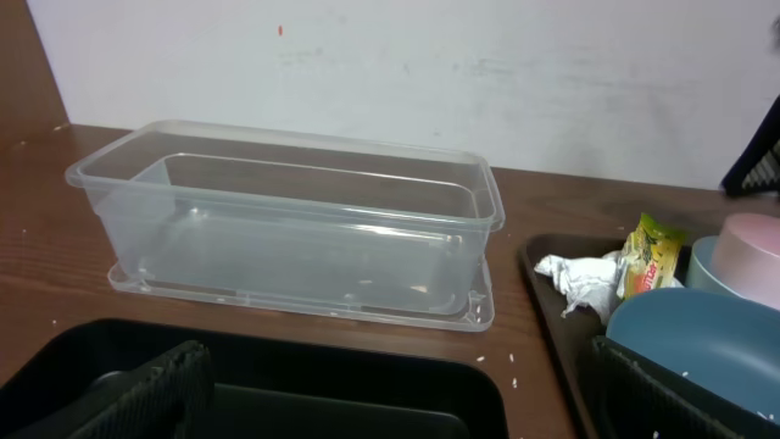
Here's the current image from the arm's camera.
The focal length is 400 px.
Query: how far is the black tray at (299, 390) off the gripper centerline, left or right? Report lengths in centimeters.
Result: left 6.1 centimetres
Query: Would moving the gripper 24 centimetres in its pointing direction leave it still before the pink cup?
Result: no
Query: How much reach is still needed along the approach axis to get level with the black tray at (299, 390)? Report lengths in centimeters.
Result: 11.3 centimetres
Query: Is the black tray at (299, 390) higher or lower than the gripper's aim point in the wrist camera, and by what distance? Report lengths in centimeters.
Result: down 14.2 centimetres
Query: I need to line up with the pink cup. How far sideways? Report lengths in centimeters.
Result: right 27.6 centimetres
